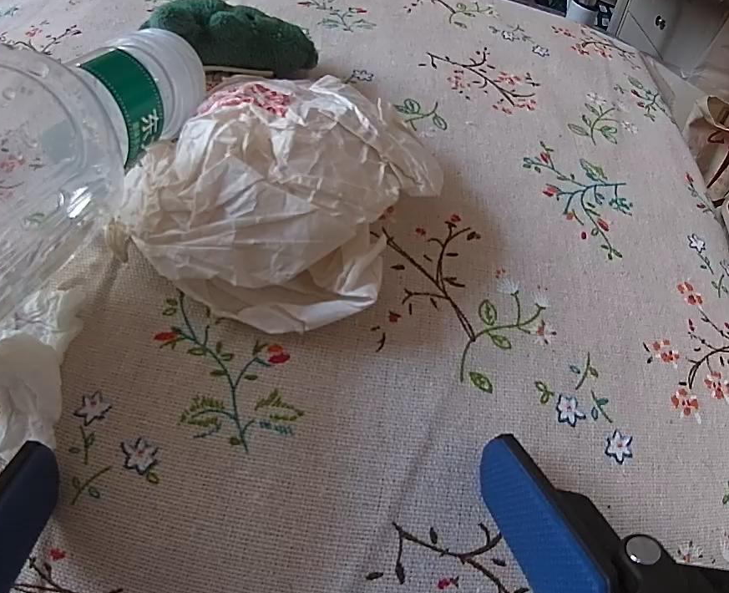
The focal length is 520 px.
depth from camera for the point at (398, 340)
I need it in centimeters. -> 13.2 cm
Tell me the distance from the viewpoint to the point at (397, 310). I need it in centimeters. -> 13.7 cm
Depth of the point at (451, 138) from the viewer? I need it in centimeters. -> 18.4 cm
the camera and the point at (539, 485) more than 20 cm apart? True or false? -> False
